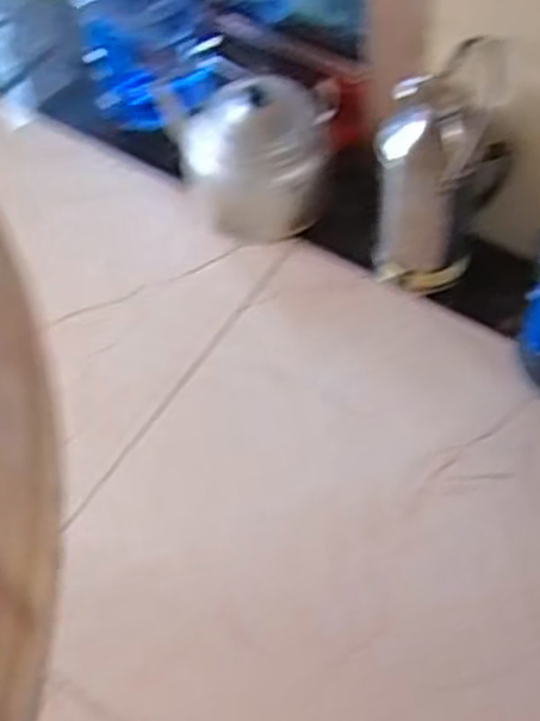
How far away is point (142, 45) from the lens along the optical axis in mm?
1653

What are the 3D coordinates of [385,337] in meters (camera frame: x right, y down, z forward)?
(0.185, -0.036, 1.503)

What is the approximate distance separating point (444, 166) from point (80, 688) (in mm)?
855

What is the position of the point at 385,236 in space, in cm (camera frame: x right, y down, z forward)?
(18.2, -19.5, 147.3)

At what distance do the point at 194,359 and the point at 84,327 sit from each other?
0.184 metres

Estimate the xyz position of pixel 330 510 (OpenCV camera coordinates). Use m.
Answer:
(0.089, 0.218, 1.375)

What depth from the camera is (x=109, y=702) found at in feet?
4.090

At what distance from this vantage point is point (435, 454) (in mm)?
1397

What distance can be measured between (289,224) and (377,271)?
17.4 centimetres

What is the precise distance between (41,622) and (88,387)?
91.8 centimetres

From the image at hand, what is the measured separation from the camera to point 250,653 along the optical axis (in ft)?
4.261

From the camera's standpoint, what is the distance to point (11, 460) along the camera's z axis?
610 mm

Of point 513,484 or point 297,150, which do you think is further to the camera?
point 297,150

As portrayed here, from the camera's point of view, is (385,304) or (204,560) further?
(385,304)

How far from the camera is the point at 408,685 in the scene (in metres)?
1.264

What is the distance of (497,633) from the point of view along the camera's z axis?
4.160 feet

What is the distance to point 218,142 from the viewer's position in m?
1.540

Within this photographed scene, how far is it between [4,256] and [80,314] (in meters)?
0.847

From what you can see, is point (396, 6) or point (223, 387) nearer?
point (396, 6)

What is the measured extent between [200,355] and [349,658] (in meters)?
0.524

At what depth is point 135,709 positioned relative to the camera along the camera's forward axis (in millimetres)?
1248
